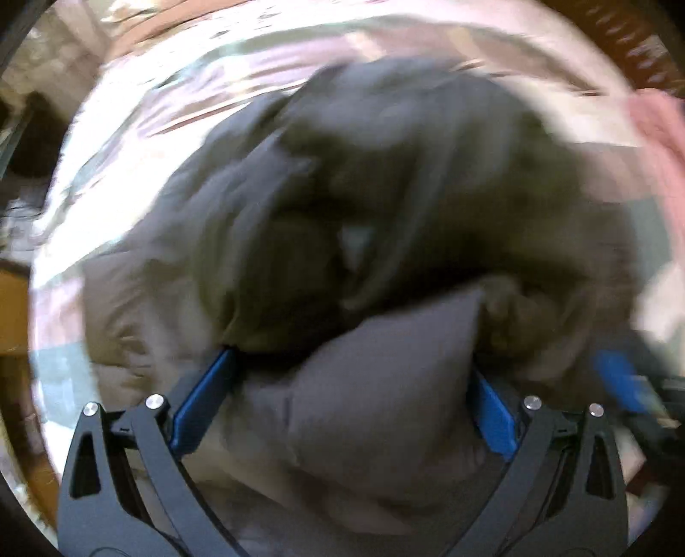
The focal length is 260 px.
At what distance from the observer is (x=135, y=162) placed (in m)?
0.253

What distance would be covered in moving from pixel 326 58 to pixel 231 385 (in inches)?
15.77

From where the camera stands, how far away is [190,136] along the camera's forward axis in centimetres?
25.3

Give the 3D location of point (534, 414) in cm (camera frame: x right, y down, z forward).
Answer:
(5.9, 4.0, 5.8)

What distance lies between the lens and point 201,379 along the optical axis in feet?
0.265

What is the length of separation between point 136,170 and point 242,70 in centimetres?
20.8

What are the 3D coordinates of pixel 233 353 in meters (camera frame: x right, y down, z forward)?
(-0.045, 0.030, 0.103)

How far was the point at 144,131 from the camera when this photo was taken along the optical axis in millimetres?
267

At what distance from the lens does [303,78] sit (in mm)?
264

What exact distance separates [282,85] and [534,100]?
0.369 metres

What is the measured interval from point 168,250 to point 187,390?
0.108 m

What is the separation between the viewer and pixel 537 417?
0.184 feet

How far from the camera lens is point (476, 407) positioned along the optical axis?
0.270 feet

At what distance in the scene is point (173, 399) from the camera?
0.223 feet

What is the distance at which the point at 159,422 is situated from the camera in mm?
57

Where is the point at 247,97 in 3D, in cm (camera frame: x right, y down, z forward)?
(-11.9, -23.3, 26.2)
